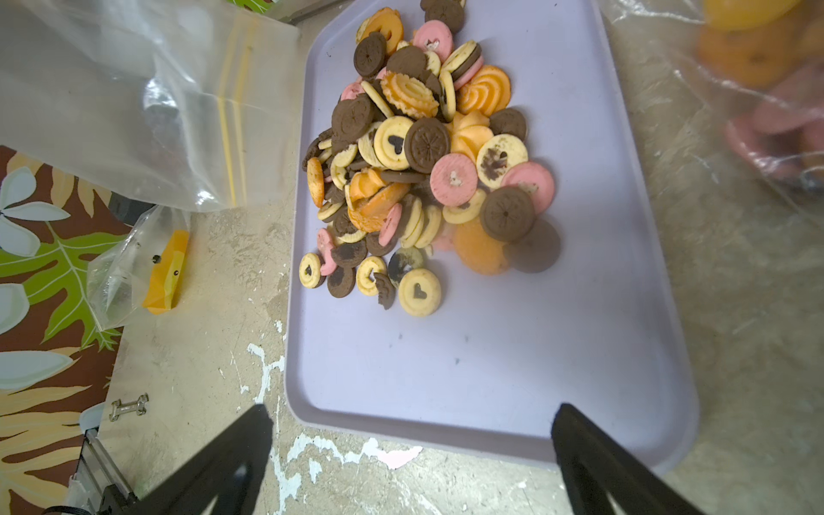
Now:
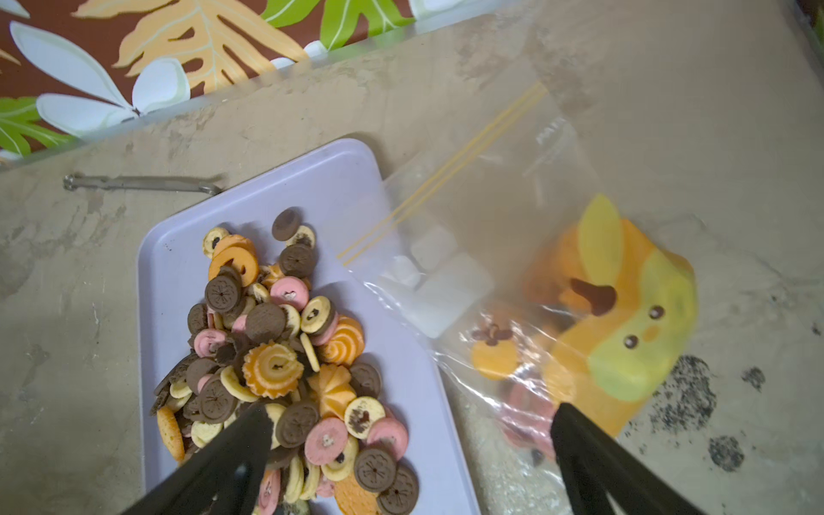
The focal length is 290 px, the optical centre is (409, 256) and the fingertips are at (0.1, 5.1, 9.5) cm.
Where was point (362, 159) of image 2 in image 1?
out of view
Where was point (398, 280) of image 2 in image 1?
out of view
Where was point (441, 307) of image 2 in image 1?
out of view
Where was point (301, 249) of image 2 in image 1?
[450, 3]
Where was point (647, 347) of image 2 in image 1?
out of view
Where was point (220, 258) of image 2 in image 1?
[370, 28]
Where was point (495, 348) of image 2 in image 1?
out of view
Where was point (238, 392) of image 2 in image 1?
[376, 97]
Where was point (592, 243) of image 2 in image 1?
out of view
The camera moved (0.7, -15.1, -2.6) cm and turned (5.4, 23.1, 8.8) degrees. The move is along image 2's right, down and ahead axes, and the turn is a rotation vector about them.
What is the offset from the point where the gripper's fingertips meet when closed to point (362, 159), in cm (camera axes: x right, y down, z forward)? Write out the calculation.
Match in image 1: out of view, so can't triangulate
Depth by eye: about 27.5 cm
Right of the camera: about -4.5 cm
Down from the camera: about -8.6 cm
Offset = (right, down, depth) - fingertips = (-4.5, -8.6, 27.5) - (0.1, 5.1, 9.5) = (-4.6, -13.7, 18.0) cm
Between the fingers? no
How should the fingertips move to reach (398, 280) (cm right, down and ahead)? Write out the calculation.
Match in image 1: out of view, so can't triangulate
Depth by eye: about 18.0 cm
Right of the camera = (x - centre x) * depth / focal length = (398 - 409) * 18.0 / 290 = -0.7 cm
Down from the camera = (y - centre y) * depth / focal length = (280 - 256) * 18.0 / 290 = 1.5 cm
Offset = (right, down, depth) - fingertips = (-0.7, 1.5, 18.0) - (0.1, 5.1, 9.5) = (-0.8, -3.6, 8.5) cm
Between the fingers? no
